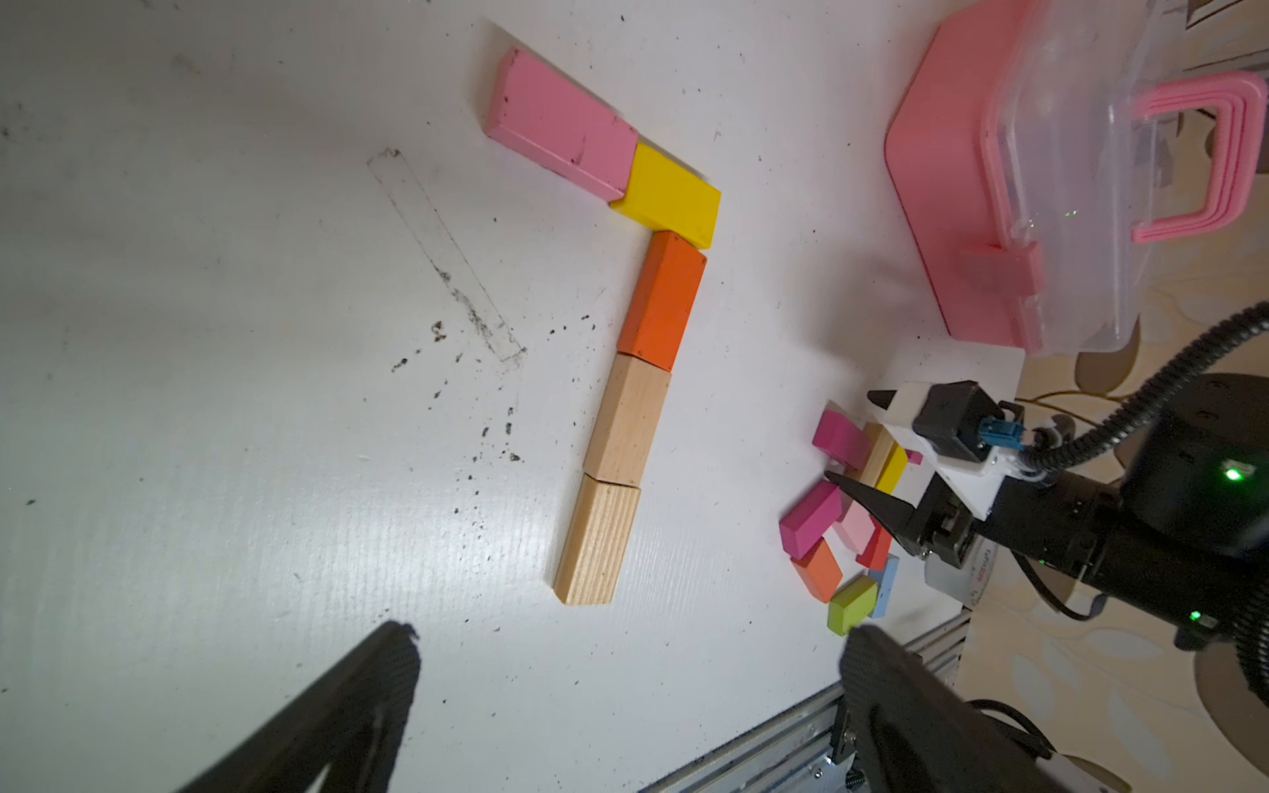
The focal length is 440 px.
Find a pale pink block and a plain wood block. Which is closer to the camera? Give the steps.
Pale pink block: at (548, 119), depth ≈ 17.3 cm
Plain wood block: at (636, 389), depth ≈ 22.1 cm
Compare the depths: 17.3 < 22.1
Closer to the camera: pale pink block
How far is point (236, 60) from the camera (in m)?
0.132
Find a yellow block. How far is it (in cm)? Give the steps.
Pixel: (667, 199)
Edges: (656, 230), (687, 170)
Size in the image = √((687 - 656)² + (230 - 170)²) = 68 px
Real size ≈ 3.2 cm
Distance from the camera = focal length · real size / size in the image = 440 · 3.2 / 68 = 20.7 cm
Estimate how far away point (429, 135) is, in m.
0.163
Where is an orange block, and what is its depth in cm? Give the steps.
Pixel: (671, 273)
Edges: (643, 359), (683, 240)
Size in the image = √((683 - 643)² + (359 - 240)²) = 126 px
Real size ≈ 6.0 cm
Distance from the camera = focal length · real size / size in the image = 440 · 6.0 / 126 = 21.0 cm
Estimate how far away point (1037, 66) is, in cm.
26.8
